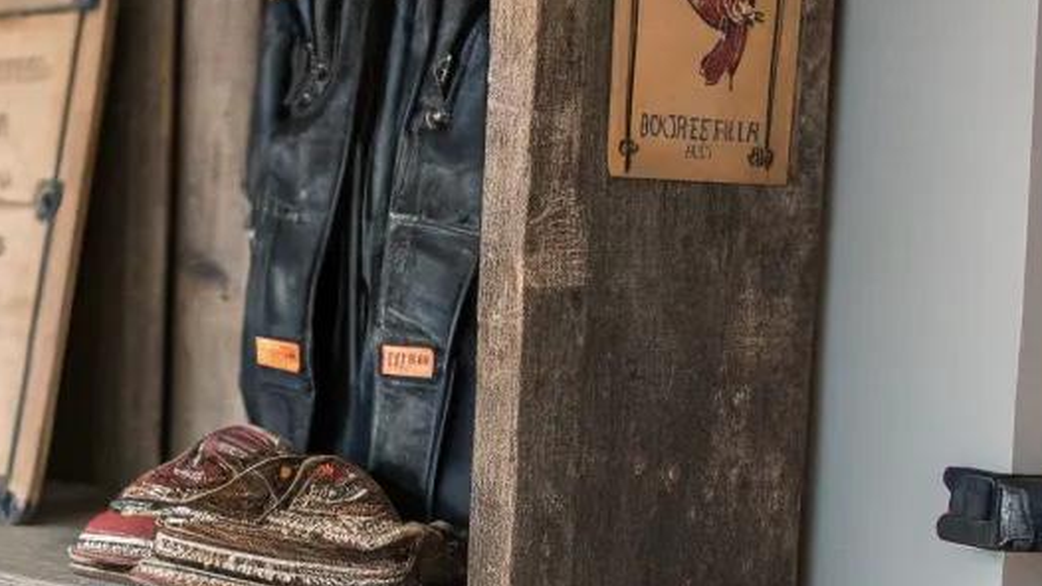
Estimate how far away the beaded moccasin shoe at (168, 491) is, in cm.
152.9
